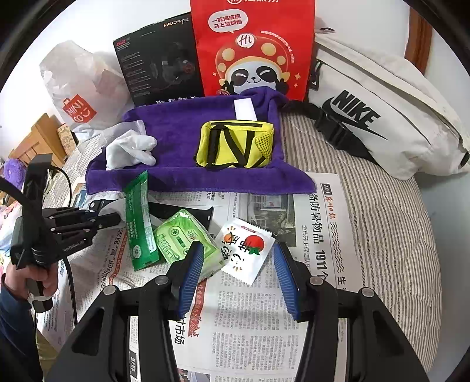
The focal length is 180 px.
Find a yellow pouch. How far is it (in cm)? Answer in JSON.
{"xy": [227, 143], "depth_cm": 23.7}
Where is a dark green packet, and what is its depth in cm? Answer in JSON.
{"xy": [142, 246], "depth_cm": 19.3}
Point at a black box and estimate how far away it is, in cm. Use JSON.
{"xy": [157, 57], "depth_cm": 28.1}
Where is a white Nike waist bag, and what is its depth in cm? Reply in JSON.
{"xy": [377, 96], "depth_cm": 19.2}
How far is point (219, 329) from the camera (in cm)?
14.6
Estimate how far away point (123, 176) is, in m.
0.240
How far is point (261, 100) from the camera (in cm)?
31.7
